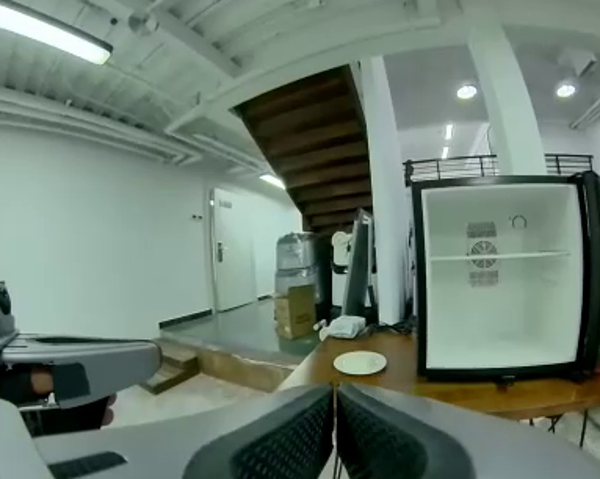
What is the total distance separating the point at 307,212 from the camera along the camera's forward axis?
4736 millimetres

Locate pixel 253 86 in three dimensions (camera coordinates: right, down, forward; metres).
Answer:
(-0.615, -1.901, 2.733)

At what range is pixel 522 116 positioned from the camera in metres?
1.334

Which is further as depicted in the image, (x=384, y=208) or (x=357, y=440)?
(x=384, y=208)

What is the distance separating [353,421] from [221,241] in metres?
5.431

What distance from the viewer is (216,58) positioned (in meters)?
2.338

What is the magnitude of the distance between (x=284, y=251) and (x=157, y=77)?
2.953 m

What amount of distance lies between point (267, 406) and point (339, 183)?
14.219 ft

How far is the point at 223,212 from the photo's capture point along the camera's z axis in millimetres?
5318

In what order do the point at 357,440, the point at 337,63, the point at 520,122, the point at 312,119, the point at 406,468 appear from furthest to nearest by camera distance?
the point at 312,119 > the point at 337,63 > the point at 520,122 > the point at 357,440 > the point at 406,468

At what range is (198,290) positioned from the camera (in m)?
4.719

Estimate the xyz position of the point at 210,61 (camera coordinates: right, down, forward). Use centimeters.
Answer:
(-101.2, -195.4, 227.7)

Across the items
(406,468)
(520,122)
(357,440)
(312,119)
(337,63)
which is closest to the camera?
(406,468)

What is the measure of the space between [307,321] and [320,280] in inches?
25.91

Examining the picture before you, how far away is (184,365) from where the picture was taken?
286.8 cm

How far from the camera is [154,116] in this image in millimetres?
3321

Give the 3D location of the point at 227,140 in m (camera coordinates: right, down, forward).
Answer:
(-1.380, -1.890, 4.353)

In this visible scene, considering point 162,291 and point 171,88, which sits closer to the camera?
point 171,88

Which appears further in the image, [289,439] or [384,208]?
[384,208]

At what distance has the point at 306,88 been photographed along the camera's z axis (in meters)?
2.978

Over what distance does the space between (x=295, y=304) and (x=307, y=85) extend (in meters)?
2.932

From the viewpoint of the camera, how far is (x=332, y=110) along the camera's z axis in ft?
10.320

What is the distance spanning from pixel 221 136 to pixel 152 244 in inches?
90.62
